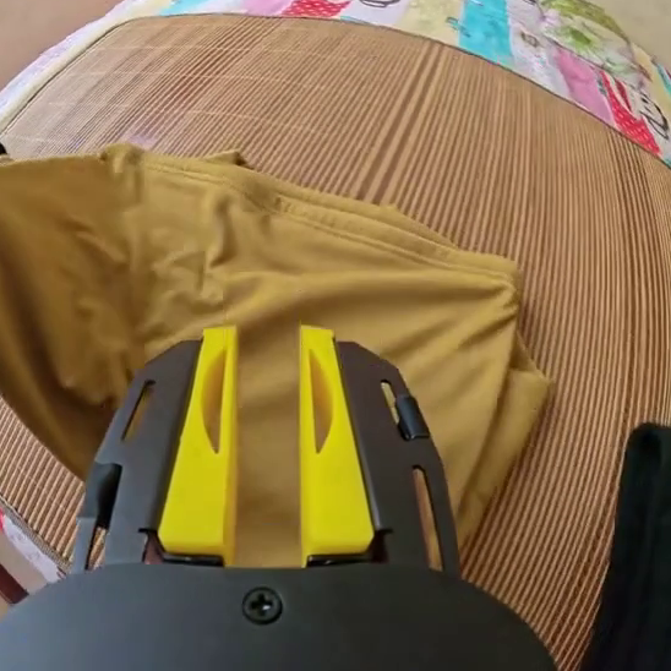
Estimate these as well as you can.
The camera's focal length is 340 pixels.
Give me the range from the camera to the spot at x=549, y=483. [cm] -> I'd estimate 26.9 cm.
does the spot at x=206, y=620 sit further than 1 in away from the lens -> yes
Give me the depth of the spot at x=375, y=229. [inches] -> 12.2 in or so.
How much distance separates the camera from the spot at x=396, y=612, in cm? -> Its depth is about 4.5 cm.
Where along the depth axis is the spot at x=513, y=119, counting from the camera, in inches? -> About 16.5 in from the camera.
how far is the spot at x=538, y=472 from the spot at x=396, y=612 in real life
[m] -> Looks like 0.296 m.
